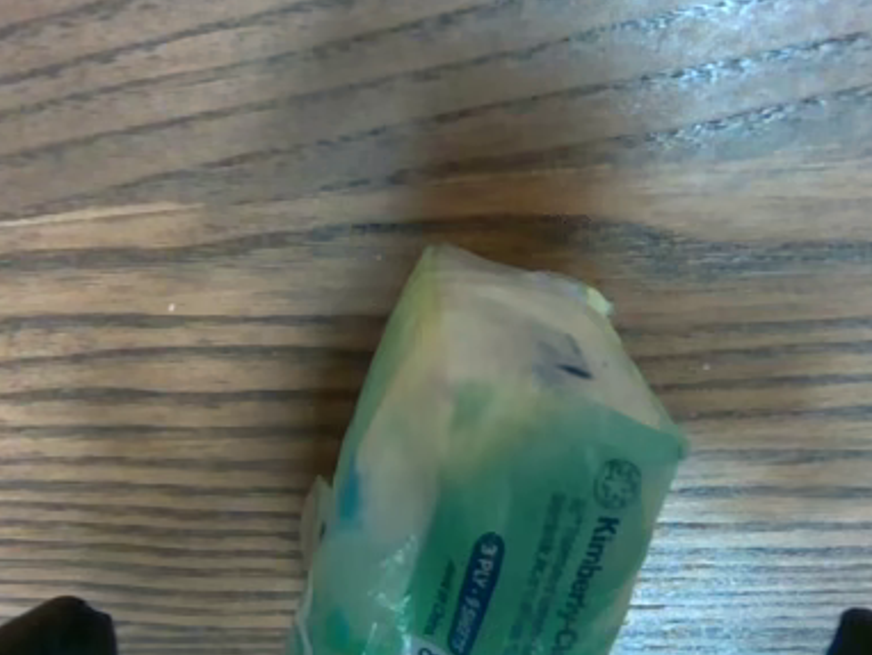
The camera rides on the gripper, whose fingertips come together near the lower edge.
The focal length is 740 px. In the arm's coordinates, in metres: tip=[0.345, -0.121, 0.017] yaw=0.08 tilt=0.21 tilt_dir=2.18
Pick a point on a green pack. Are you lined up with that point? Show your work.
Green pack: at (482, 516)
Where the gripper would land: (453, 642)
Gap right in the image: about 0.006 m
Gap up in the image: about 0.032 m
Image right, in the arm's axes = (cos(yaw), sin(yaw)) = (cos(0.08), sin(0.08)) = (0.997, 0.080)
Image up, in the arm's axes = (-sin(yaw), cos(yaw)) = (-0.080, 0.997)
Move = gap right * image right + gap up * image up = 0.006 * (0.997, 0.080) + 0.032 * (-0.080, 0.997) = (0.003, 0.032) m
Goal = tip + move = (0.345, -0.121) + (0.003, 0.032) = (0.348, -0.089) m
Distance to move = sqrt(0.003^2 + 0.032^2) = 0.032 m
Lined up (within 0.02 m)? 0.032 >= 0.02, so no
